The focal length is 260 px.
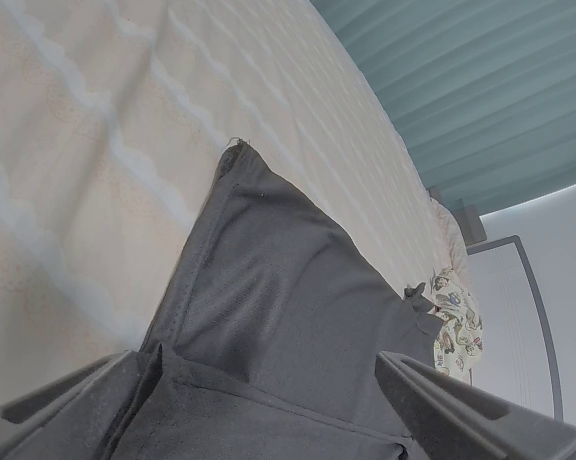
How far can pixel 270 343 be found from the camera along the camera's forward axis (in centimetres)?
17.6

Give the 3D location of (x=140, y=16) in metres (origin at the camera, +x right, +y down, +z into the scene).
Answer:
(-0.122, -0.188, 0.165)

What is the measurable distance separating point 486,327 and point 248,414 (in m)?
1.605

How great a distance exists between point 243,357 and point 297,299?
75 millimetres

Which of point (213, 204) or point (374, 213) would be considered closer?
point (213, 204)

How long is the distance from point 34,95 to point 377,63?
1583 mm

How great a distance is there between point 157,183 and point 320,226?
0.165m

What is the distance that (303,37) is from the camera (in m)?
0.532

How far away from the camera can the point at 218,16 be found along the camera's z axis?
0.270 meters

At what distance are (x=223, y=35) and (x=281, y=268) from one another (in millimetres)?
280

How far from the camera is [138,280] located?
0.399ft

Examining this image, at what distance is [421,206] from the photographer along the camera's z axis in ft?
3.262

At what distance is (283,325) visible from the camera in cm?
19.2

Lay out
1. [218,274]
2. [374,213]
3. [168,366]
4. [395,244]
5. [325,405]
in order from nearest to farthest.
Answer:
[168,366] < [218,274] < [325,405] < [374,213] < [395,244]

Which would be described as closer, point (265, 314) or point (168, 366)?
point (168, 366)

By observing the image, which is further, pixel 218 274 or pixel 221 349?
pixel 218 274

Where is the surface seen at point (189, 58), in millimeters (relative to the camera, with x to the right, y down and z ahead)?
(-87, -159, 202)

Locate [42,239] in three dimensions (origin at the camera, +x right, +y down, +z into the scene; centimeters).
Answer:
(-11.0, 0.4, 8.7)

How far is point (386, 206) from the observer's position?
0.548 metres

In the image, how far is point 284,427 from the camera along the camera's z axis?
0.160m

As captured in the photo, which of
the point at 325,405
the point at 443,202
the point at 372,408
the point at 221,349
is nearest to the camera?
the point at 221,349

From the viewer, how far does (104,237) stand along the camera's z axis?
113 mm

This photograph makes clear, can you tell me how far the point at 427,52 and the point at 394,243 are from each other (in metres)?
1.277
